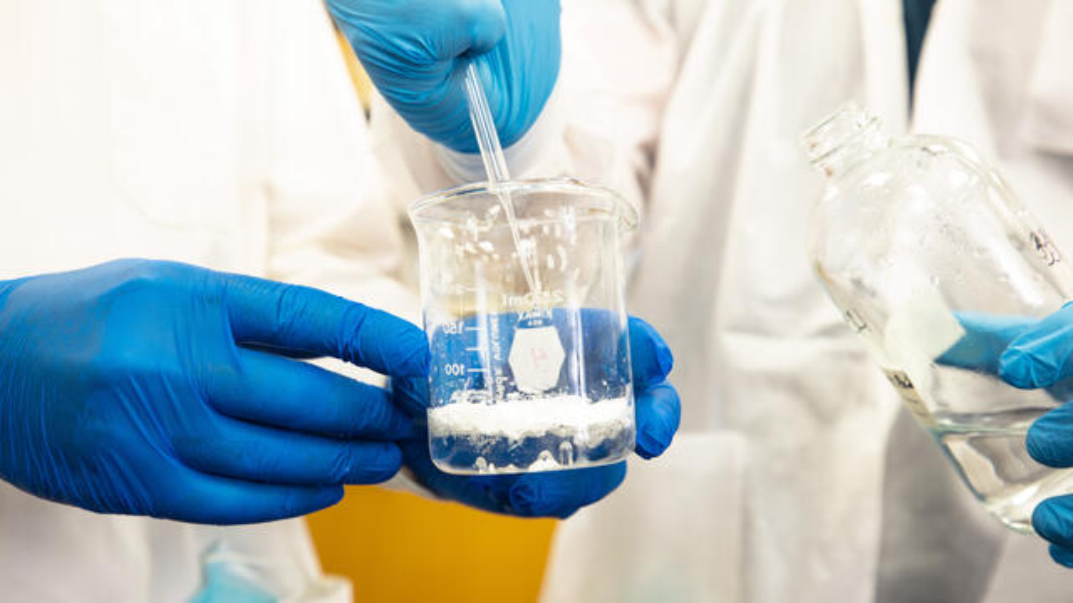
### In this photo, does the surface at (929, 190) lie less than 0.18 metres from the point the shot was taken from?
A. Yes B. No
B

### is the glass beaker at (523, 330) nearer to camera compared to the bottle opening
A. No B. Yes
B

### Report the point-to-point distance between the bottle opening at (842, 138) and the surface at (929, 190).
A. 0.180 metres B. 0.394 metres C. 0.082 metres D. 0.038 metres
D

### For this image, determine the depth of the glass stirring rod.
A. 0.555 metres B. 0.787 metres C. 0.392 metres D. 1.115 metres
C

